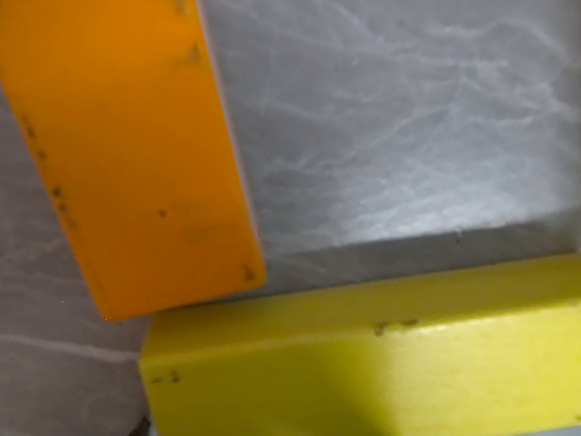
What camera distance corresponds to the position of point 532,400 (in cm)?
8.0

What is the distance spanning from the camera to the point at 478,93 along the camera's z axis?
0.074 metres

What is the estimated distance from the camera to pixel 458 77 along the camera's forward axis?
7.2cm

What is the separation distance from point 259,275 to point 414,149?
0.036 m

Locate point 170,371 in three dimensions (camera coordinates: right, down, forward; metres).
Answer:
(-0.021, 0.025, 0.068)

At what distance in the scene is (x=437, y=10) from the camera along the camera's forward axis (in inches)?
2.67

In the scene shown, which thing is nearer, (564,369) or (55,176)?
(55,176)

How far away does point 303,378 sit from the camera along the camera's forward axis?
71mm

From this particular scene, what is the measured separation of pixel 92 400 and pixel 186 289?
45 mm

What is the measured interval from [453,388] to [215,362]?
1.74 inches

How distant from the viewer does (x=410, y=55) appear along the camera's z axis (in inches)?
2.74

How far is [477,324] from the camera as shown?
7.2cm

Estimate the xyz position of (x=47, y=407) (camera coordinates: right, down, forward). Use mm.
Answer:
(-55, 40, 85)

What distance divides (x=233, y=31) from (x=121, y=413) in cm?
8.0

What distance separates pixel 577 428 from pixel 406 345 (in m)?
0.070

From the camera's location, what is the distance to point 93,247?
2.33 inches

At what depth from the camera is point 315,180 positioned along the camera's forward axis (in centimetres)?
7.5

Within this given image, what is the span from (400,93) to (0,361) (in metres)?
0.095

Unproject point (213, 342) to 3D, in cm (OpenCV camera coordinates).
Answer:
(-1.4, 2.1, 6.9)

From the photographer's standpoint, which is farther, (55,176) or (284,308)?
(284,308)
